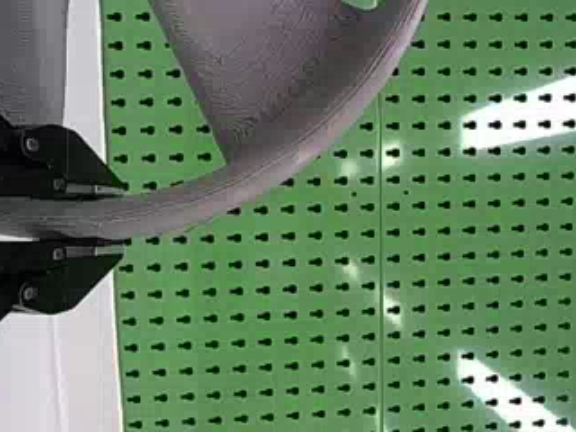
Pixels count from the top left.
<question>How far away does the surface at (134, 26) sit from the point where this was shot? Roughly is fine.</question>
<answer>27 inches</answer>
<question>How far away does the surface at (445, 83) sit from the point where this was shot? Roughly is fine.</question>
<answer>29 inches</answer>
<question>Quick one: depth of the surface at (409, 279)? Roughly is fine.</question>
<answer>29 inches</answer>
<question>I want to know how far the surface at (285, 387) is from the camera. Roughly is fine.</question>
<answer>29 inches</answer>
